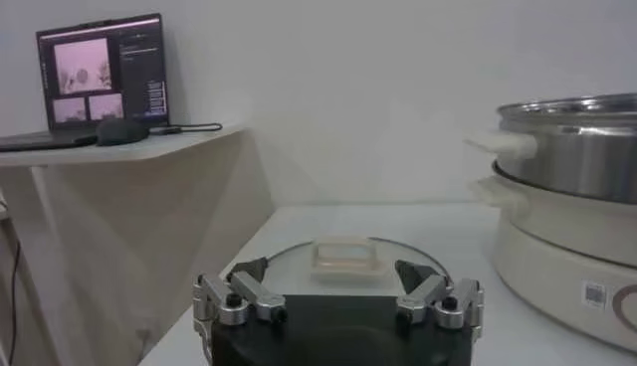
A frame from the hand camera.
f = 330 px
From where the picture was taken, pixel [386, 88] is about 28 in away.
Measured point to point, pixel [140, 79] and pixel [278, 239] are 20 in apart.
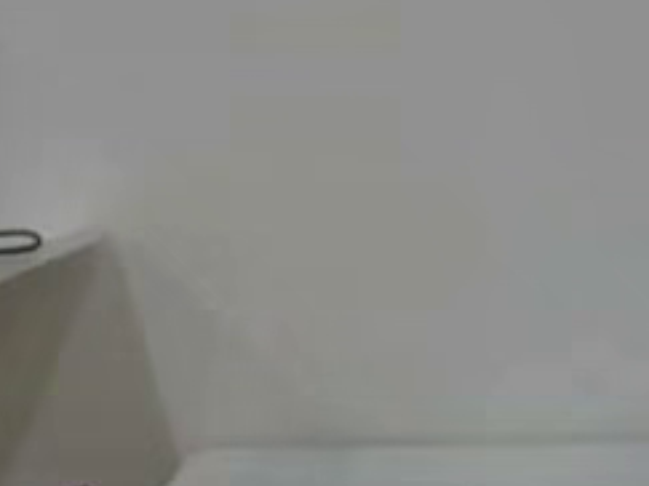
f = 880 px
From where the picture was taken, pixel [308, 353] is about 29 in away.
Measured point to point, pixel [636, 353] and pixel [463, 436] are 6 in apart.
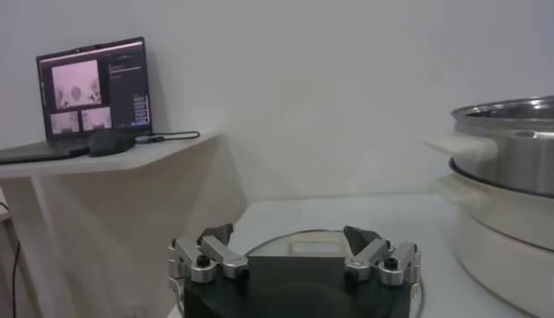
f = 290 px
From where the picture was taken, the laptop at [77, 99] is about 31 in away.
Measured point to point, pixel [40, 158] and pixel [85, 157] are 4 in apart.
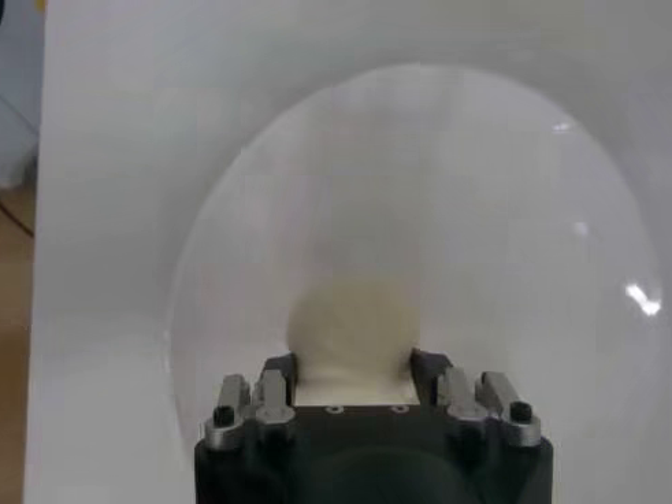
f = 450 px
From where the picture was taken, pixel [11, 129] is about 27 in away.
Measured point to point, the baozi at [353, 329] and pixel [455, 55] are 7 in apart.
